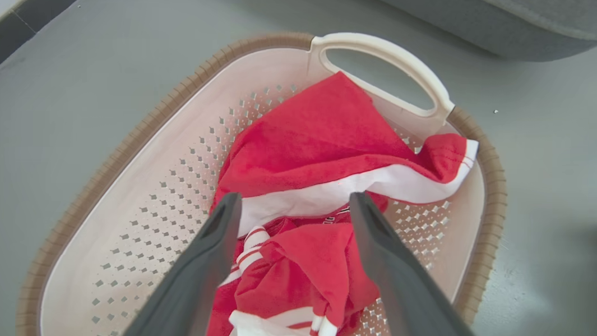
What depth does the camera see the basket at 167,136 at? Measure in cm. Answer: 21.8 cm
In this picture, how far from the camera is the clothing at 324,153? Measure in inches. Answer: 8.8 in
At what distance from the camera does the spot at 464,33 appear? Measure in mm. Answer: 371 mm
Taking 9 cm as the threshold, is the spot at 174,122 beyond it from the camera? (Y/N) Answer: Y
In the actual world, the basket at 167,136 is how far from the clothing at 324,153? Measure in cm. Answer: 12.6 cm
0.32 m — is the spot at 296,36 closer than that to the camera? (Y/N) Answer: Y
